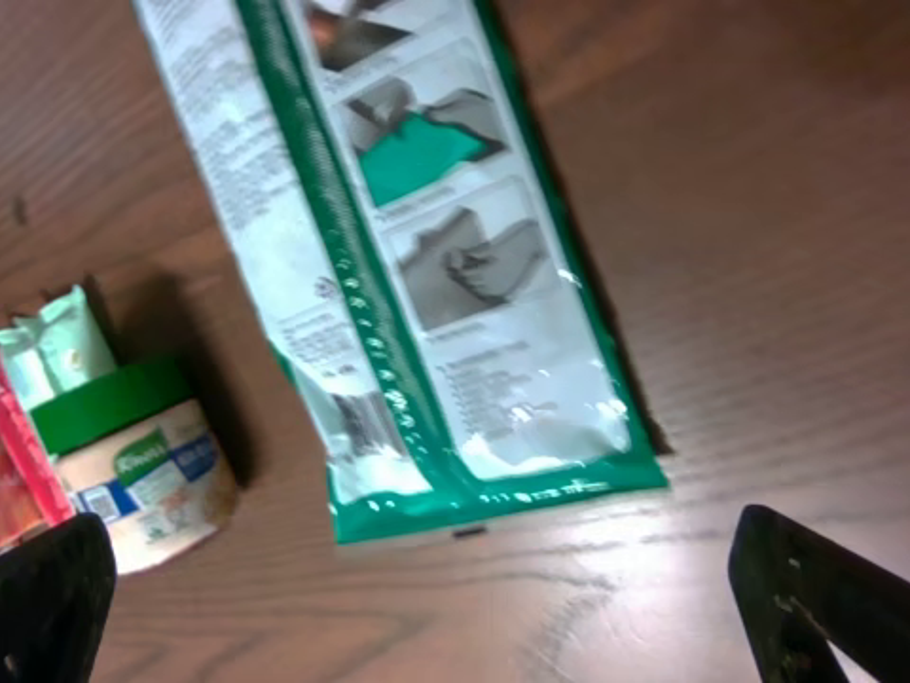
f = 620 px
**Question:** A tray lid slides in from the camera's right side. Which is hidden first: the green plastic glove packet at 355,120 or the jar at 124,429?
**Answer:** the green plastic glove packet

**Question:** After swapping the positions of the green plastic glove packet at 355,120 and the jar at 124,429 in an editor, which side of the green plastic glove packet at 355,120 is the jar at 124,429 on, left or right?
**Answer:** right

